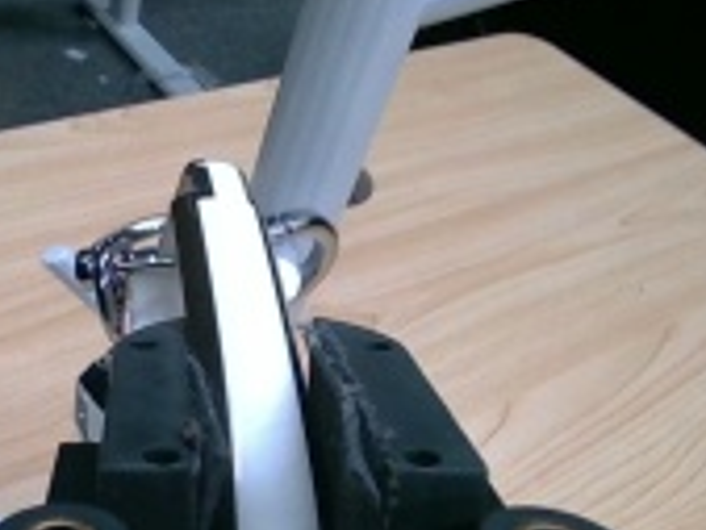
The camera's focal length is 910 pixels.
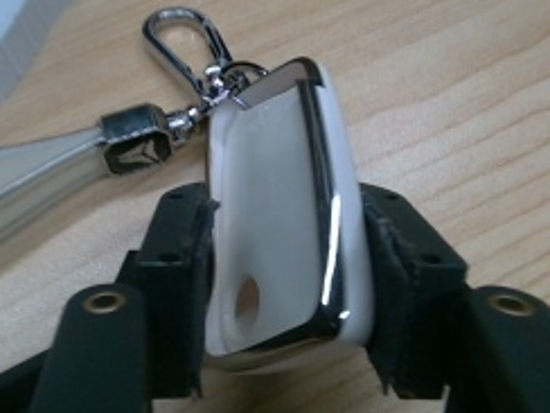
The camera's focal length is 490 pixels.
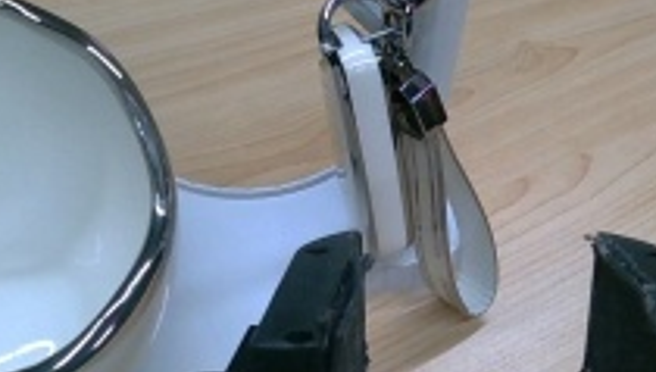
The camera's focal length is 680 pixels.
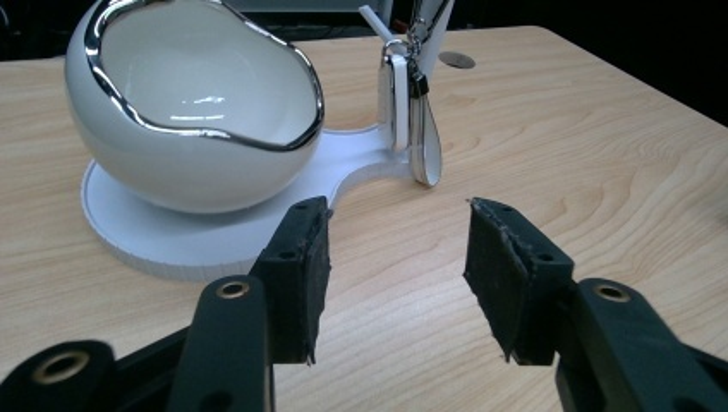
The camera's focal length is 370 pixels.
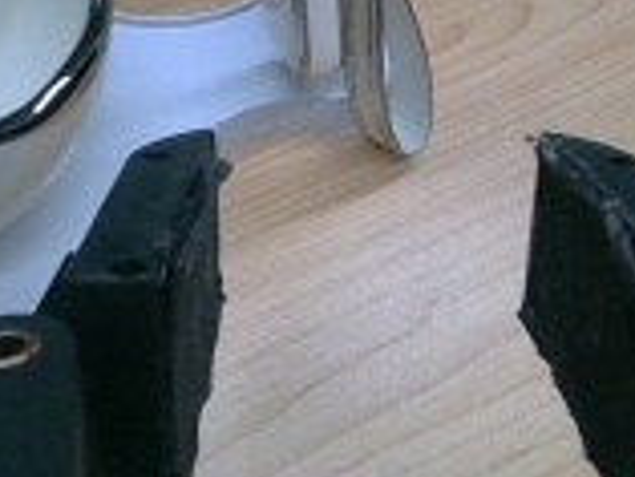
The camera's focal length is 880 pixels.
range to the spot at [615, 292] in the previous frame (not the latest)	68 millimeters
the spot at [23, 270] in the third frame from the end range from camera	218 millimeters
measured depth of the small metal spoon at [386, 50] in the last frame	248 millimeters
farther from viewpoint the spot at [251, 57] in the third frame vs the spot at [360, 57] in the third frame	the spot at [251, 57] in the third frame
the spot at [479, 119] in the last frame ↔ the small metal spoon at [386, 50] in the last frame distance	59 millimeters
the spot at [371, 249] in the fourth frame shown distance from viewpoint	252 millimeters
